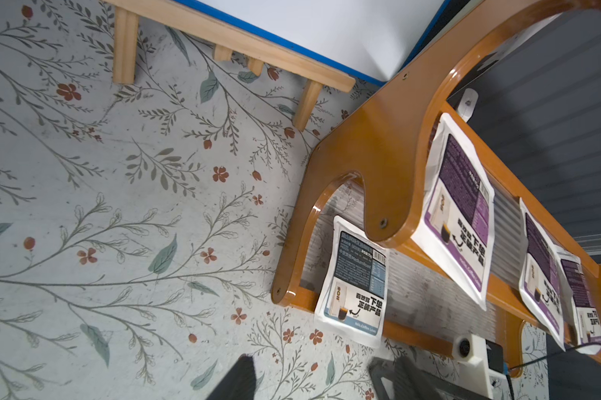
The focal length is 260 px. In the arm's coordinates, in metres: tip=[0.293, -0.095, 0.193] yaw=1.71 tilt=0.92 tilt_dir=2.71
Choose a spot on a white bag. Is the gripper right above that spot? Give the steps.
White bag: at (352, 300)
Going straight down, the gripper lands at: (209, 327)
Offset right in the picture ≈ 0.138 m
Offset up in the picture ≈ 0.020 m
Picture right, in the arm's axes = (cos(yaw), sin(yaw)) = (cos(1.71), sin(1.71)) = (-0.139, 0.990)
Picture up, in the arm's axes = (-sin(yaw), cos(yaw)) = (-0.990, -0.139)
Move = offset right * picture right + offset up * picture up = 0.138 * (-0.139, 0.990) + 0.020 * (-0.990, -0.139) = (-0.039, 0.134) m
Goal = tip + move = (0.293, -0.095) + (-0.039, 0.134) = (0.254, 0.039) m
Length of the move = sqrt((-0.039)^2 + 0.134^2) = 0.140 m
Lined up (within 0.02 m)? 0.140 >= 0.02, so no
